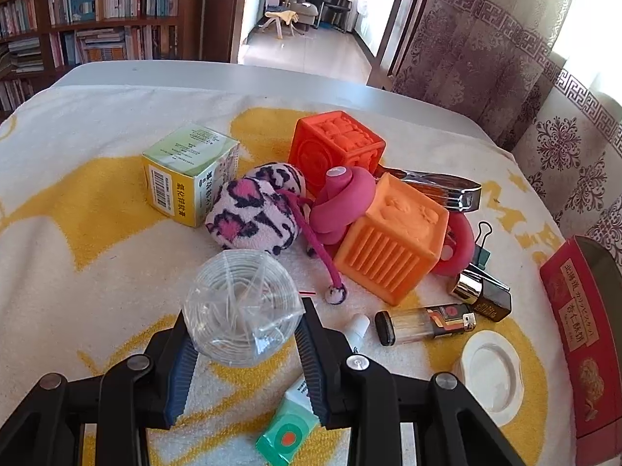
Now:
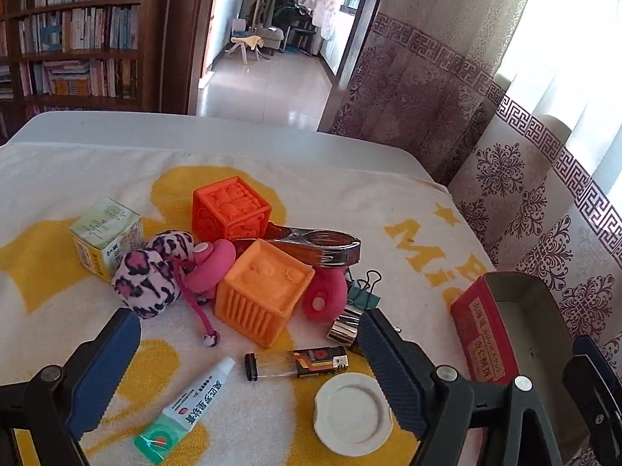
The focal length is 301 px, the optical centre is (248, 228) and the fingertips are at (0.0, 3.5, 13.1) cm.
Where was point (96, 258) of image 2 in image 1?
[182, 191]
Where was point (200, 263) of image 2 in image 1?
[335, 193]
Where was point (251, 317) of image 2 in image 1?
[388, 264]
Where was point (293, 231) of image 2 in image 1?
[407, 172]
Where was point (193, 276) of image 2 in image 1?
[325, 209]
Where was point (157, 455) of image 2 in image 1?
[281, 459]
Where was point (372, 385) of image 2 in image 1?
[504, 345]
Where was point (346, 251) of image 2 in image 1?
[469, 193]
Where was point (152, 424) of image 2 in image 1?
[275, 416]
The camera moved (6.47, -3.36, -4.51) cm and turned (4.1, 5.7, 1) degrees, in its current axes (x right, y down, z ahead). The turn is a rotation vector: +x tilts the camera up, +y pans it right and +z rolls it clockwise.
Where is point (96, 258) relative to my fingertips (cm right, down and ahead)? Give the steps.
In image 1: (182, 191)
Lens distortion: too large to triangulate
Depth ~ 22.0 cm
Right of the camera ~ -12.2 cm
Down from the camera ~ 2.5 cm
Offset = (right, down, depth) - fingertips = (-12.2, 2.5, 22.0) - (0.0, 3.5, 13.1) = (-12.2, -1.0, 8.9) cm
Would the fingertips close on that exact spot? no
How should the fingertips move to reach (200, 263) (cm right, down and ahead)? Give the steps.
In image 1: (335, 193)
Lens distortion: small
Without the rotation = (335, 193) rotated by (-4.1, -5.7, -1) degrees = (303, 214)
Parallax in x = 303 - 200 = 103 px
Pixels from centre = 303 - 248 = 55 px
Depth = (focal length * move right - pixels from centre * move ahead) / parallax = (301 * 6.47 - 55 * (-4.51)) / 103 = (1947.47 - (-248.05)) / 103 = 2195.52 / 103 = 21.3 cm
Right of the camera = (x - centre x) * depth / focal length = (200 - 248) * 21.3 / 301 = -3.4 cm
Down from the camera = (y - centre y) * depth / focal length = (263 - 228) * 21.3 / 301 = 2.5 cm
Offset = (right, down, depth) - fingertips = (-3.4, 2.5, 21.3) - (0.0, 3.5, 13.1) = (-3.4, -1.0, 8.2) cm
Would the fingertips close on that exact spot? no
